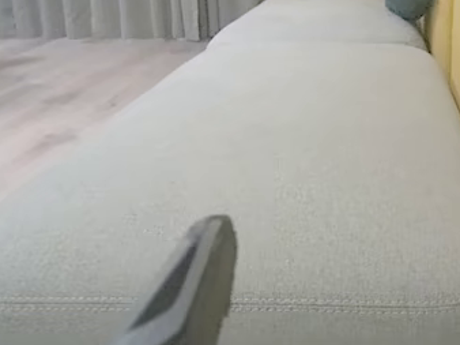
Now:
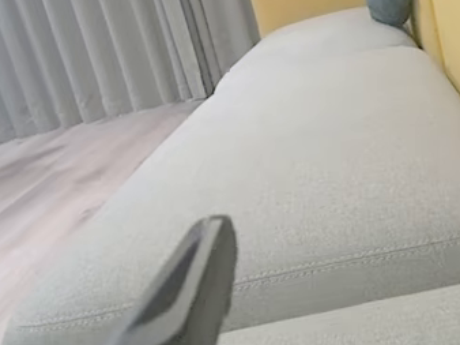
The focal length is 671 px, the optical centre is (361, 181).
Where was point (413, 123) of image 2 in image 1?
[409, 147]
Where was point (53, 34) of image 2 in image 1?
out of view
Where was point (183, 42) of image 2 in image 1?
out of view
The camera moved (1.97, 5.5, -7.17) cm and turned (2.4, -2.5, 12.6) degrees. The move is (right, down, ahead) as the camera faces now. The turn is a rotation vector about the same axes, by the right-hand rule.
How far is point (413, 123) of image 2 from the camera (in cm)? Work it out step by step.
Same point in image 1: (409, 147)
Lens distortion: small
Corrected for the turn = (409, 147) rotated by (-2.4, 2.5, -12.6) degrees = (433, 162)
Disparity in y = 162 - 123 = 39 px
Pixels from centre = 162 - 181 = -19 px
Depth = (focal length * move down - pixels from centre * move ahead) / disparity = (671 * 5.5 - (-19) * (-7.17)) / 39 = (3690.5 - 136.23) / 39 = 3554.27 / 39 = 91.1 cm
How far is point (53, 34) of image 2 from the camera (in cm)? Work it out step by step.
Same point in image 1: out of view, so can't triangulate
Estimated depth ≈ 366.2 cm
